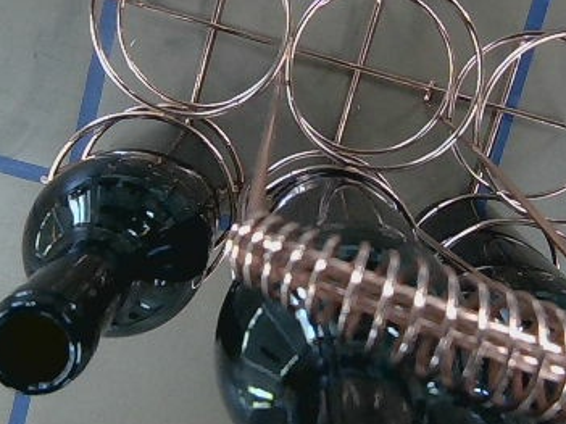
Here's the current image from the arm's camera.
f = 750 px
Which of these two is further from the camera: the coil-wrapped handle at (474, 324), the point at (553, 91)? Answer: point at (553, 91)
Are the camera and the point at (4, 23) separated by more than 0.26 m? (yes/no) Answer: yes
